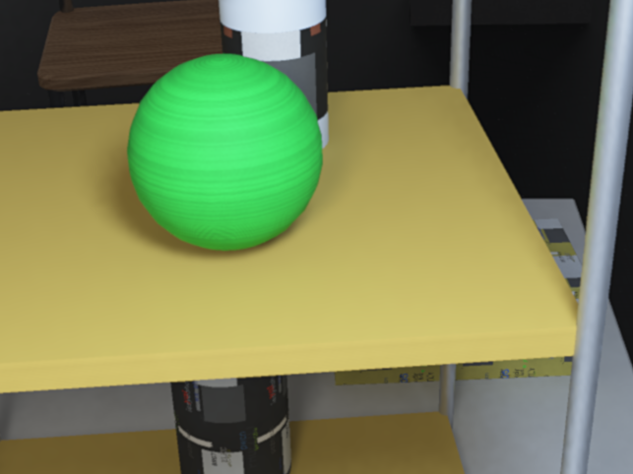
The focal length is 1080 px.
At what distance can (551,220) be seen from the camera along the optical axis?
750 mm

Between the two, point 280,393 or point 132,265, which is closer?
point 132,265

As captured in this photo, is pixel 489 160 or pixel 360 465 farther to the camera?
pixel 360 465

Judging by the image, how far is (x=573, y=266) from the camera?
695 millimetres

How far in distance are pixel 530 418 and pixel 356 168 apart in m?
0.27

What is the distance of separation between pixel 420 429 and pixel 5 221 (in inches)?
12.00

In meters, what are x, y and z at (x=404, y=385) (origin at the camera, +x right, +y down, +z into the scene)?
(0.057, 0.096, 0.701)

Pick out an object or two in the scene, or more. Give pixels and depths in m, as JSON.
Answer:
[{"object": "ball", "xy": [224, 151], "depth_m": 0.365}]

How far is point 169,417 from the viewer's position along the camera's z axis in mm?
677

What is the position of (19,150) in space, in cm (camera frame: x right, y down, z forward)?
(-13.9, -4.0, 49.9)

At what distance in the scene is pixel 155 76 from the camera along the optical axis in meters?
1.90

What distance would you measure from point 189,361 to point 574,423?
135 millimetres

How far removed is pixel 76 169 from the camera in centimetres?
47.9

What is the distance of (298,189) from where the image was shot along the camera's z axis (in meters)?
0.38

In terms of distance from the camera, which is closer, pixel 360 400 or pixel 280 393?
pixel 280 393

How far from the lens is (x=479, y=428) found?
661 mm

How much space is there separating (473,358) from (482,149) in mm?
148

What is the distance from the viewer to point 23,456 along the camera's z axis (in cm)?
62.9
